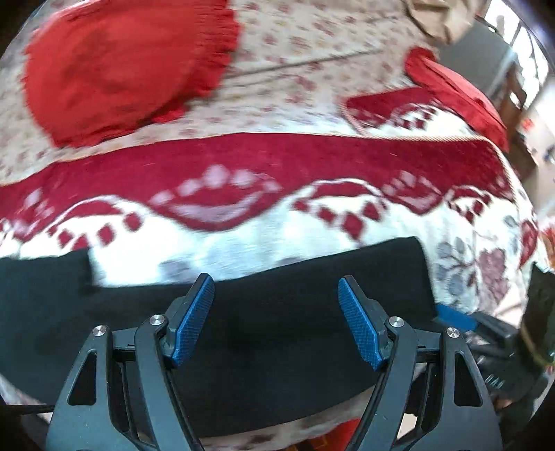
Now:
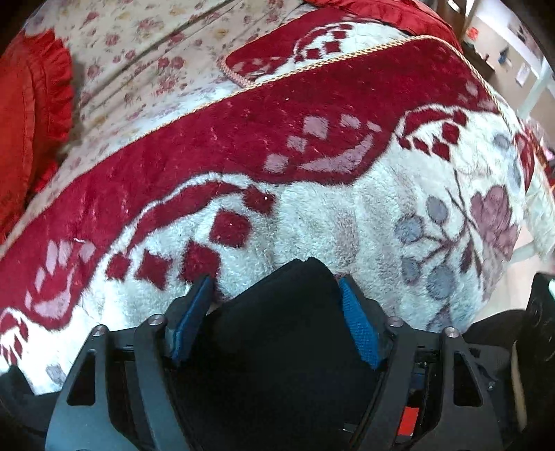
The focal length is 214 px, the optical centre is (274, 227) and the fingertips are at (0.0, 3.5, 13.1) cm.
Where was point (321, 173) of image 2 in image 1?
[408, 204]
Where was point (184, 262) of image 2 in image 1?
[344, 219]
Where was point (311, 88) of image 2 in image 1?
[407, 153]
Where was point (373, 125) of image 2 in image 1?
[435, 188]
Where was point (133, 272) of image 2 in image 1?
[314, 212]
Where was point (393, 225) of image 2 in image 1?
[435, 245]
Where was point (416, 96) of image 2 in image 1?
[464, 178]
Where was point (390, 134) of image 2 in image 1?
[442, 197]
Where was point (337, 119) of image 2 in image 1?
[418, 178]
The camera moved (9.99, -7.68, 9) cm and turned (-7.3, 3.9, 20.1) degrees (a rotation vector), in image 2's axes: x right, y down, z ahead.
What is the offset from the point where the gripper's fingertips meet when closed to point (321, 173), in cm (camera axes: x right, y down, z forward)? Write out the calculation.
Match in image 1: (408, 204)
Lens distortion: too large to triangulate
Depth by eye ≈ 15.4 cm
Right of the camera ≈ 3.5 cm
Down from the camera ≈ -4.0 cm
Offset = (right, down, depth) − fingertips = (3.5, -4.0, 15.4) − (0.0, 3.5, 13.1) = (3.5, -7.5, 2.3) cm
Would closing now pinch that exact spot? no
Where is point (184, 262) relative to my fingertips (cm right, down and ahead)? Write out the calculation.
Match in image 1: (344, 219)
Lens distortion: too large to triangulate
Depth by eye ≈ 11.9 cm
Right of the camera ≈ -5.4 cm
Down from the camera ≈ 2.1 cm
Offset = (right, down, depth) − fingertips = (-5.4, 2.1, 11.9) − (0.0, 3.5, 13.1) = (-5.4, -1.4, -1.2) cm
Would closing now pinch that exact spot? no
